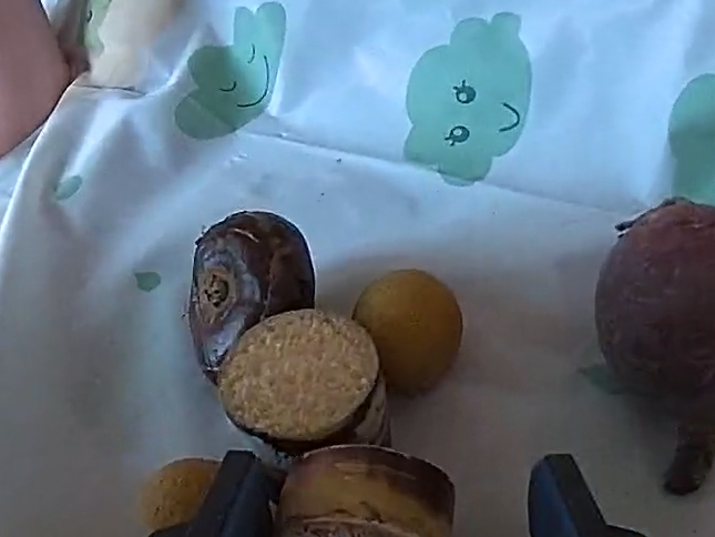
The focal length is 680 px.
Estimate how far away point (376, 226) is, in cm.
20.2
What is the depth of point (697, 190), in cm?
18.9
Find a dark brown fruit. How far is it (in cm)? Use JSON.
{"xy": [703, 294], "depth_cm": 12.1}
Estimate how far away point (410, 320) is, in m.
0.150
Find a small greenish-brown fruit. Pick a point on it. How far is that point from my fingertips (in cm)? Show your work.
Where the fingertips would meet: at (399, 483), depth ≈ 12.9 cm
Small greenish-brown fruit: at (407, 308), depth ≈ 15.1 cm
Forward = object depth - fingertip depth = 15.1 - 12.9 = 2.2 cm
Right of the fingertips ≈ 0.2 cm
Down from the fingertips ≈ -3.4 cm
Distance = √(forward² + right² + down²) = √(2.2² + 0.2² + (-3.4)²) = 4.1 cm
